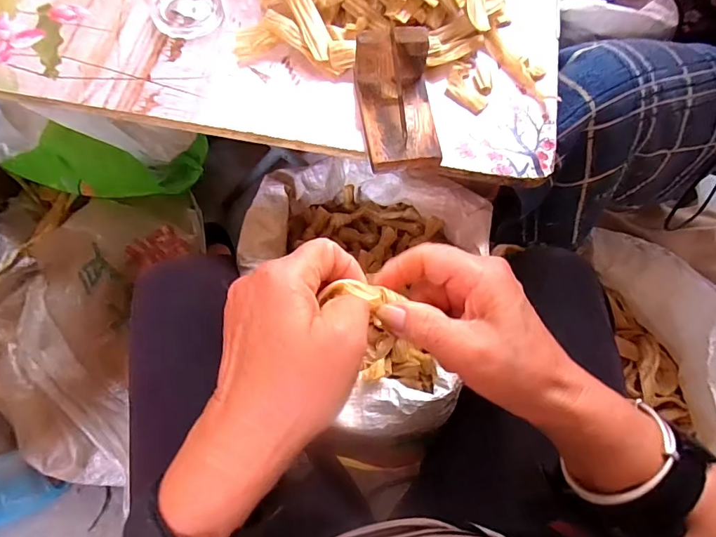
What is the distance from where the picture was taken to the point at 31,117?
1.894ft

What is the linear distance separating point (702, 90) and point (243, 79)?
1.548ft

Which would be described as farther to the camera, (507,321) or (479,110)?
(479,110)

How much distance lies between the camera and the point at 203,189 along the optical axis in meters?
0.917

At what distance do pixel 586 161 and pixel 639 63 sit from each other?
0.102 meters

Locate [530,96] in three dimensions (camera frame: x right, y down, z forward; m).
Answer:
(0.166, -0.166, 0.420)

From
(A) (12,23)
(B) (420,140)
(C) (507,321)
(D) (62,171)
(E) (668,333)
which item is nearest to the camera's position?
(C) (507,321)

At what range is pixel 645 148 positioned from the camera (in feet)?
1.588

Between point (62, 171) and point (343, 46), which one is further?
point (62, 171)

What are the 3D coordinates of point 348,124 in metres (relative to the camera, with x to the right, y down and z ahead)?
(-0.008, -0.132, 0.405)

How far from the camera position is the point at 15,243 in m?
0.792

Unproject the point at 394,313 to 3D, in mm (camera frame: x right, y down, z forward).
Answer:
(20, 25, 241)

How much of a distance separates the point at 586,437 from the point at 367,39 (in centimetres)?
33.2

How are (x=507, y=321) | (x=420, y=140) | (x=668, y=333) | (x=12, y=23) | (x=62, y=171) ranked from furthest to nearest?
(x=62, y=171), (x=668, y=333), (x=12, y=23), (x=420, y=140), (x=507, y=321)

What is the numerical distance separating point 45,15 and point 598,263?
69.9 centimetres

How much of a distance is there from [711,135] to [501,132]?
28.7 cm

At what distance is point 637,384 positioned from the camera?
2.050 ft

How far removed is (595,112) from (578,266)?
0.515ft

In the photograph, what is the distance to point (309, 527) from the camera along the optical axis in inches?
14.97

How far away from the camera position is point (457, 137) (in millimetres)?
401

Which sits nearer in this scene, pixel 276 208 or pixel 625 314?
pixel 276 208

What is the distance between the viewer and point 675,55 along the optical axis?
0.451 meters

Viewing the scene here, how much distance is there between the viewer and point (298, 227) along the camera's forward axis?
21.39 inches
